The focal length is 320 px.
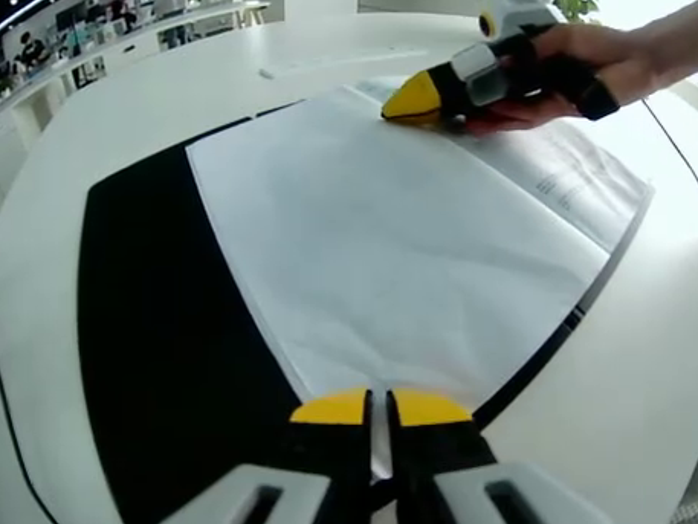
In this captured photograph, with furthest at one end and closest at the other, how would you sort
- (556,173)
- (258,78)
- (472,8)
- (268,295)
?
(472,8), (258,78), (556,173), (268,295)

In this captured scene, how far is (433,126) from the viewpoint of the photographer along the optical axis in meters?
0.25

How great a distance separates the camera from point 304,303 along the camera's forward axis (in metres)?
0.15

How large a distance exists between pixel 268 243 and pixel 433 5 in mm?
3203

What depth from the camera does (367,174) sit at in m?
0.21

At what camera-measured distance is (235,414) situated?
0.12 metres

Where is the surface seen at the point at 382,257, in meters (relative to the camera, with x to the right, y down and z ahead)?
(0.018, -0.002, 0.170)

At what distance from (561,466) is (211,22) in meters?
4.39

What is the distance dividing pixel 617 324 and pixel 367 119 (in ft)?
0.82

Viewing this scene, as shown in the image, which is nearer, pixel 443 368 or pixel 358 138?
pixel 443 368

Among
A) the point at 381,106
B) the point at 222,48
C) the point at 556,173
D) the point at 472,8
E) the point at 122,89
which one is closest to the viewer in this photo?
the point at 556,173

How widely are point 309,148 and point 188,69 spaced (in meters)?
0.44

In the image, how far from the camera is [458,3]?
200.8 cm

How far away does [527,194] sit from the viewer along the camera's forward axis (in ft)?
0.64

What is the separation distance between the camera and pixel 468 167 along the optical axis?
215 millimetres

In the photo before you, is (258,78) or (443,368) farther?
(258,78)

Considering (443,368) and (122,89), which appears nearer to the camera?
(443,368)

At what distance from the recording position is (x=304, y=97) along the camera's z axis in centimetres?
32.4

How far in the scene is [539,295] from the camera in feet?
0.49

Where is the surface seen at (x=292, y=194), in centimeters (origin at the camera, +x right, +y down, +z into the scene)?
(-3.8, -4.4, 20.7)

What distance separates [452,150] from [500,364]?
0.17 meters

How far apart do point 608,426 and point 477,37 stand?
91.0 centimetres

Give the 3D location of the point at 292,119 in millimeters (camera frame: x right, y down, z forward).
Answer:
(-54, -130, 275)
